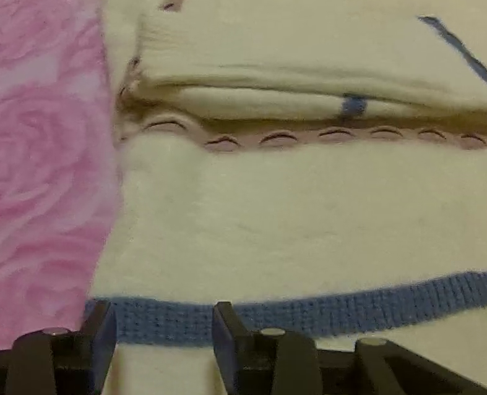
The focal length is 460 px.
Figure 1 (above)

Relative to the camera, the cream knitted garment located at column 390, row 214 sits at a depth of 241 millimeters.
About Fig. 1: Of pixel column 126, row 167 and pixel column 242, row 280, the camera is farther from pixel column 126, row 167.
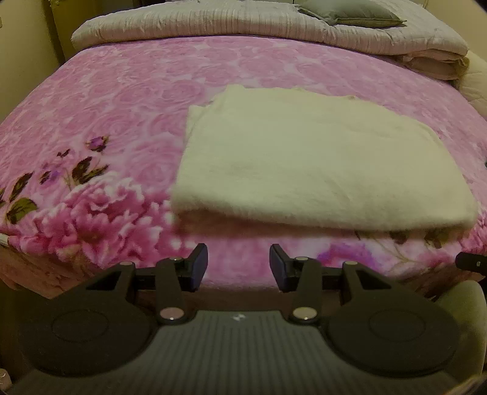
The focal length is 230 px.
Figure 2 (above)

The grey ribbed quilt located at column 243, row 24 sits 669 millimeters from the camera.
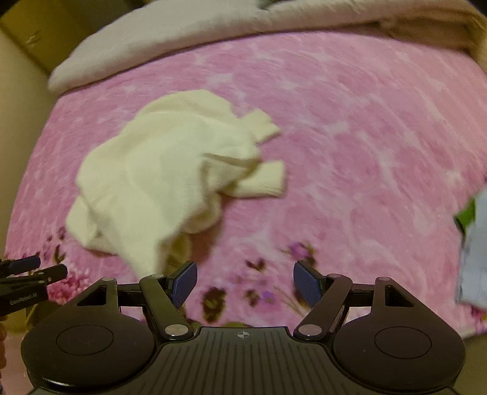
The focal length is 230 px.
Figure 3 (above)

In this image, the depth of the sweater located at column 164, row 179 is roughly 382 millimeters.
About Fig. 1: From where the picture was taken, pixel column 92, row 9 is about 376 millimeters away.
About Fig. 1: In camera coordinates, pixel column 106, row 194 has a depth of 254 millimeters.
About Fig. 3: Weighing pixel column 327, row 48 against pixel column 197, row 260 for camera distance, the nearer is pixel column 197, row 260.
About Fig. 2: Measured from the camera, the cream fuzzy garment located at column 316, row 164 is 249 millimeters away.
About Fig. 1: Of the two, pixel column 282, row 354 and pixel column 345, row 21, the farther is pixel column 345, row 21.
